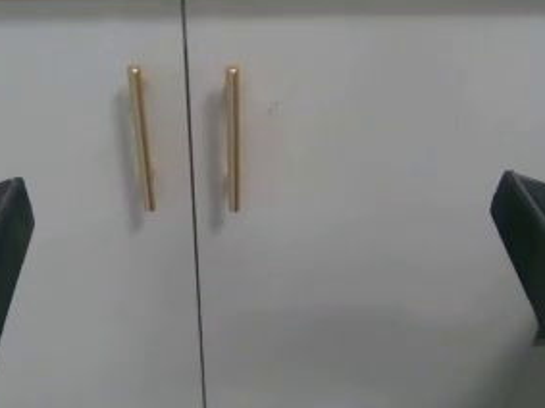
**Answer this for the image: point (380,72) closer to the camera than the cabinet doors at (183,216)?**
Yes

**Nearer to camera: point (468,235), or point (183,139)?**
Point (183,139)

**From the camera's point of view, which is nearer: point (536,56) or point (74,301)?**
Point (536,56)

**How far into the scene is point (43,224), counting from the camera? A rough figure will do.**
63 cm

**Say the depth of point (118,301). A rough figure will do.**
72 cm

